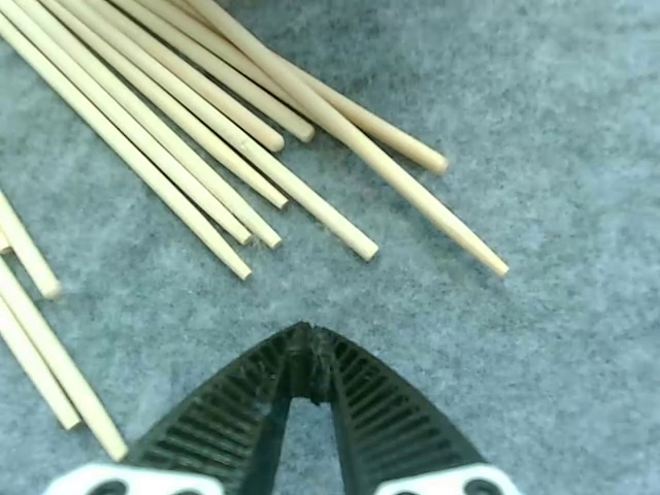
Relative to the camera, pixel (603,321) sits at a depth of 0.13m.
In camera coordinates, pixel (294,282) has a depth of 0.14m.
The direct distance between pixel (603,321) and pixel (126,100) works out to 0.16m.
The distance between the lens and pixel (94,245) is 0.15m.
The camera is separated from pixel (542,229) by 0.14m.
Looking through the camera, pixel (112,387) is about 0.14m away.
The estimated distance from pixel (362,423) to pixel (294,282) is 0.06m.
